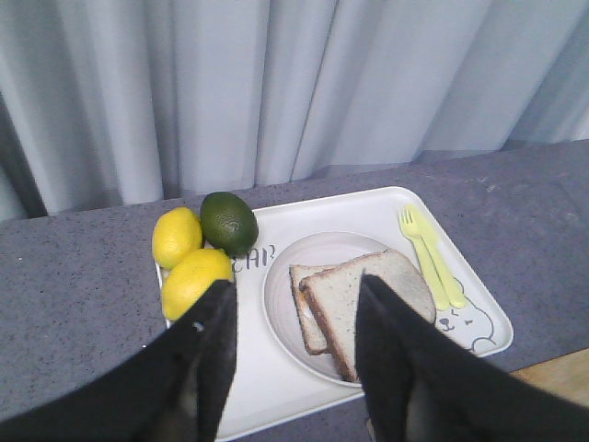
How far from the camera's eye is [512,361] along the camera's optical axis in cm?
50.6

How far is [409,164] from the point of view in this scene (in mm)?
741

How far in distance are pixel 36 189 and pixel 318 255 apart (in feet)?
1.165

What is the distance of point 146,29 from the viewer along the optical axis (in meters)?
0.477

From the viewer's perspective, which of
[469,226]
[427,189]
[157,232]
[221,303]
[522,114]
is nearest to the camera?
[221,303]

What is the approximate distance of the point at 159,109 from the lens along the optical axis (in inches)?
21.37

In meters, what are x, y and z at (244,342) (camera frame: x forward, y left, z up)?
(0.477, 0.054, -0.149)

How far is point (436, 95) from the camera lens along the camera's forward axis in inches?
25.64

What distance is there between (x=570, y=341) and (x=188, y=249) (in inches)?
17.90

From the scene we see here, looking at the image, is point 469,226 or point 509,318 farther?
point 469,226

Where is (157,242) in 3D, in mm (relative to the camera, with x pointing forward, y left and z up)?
(495, 151, -46)

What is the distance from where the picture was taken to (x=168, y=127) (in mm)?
570

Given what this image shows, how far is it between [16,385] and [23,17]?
0.336m

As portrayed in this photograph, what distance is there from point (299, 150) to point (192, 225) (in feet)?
0.641

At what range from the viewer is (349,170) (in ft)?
2.417

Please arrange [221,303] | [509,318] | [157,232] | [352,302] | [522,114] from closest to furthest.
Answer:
[221,303], [352,302], [157,232], [509,318], [522,114]

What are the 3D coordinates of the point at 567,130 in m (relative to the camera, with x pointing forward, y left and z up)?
(0.827, -0.494, 0.128)

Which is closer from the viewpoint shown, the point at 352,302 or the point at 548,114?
the point at 352,302

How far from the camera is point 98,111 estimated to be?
0.499m

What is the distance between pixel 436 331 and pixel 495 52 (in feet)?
2.257

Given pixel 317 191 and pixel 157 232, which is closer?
pixel 157 232

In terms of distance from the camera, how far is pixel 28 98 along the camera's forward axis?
0.452 metres

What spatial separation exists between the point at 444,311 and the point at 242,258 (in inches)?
9.79
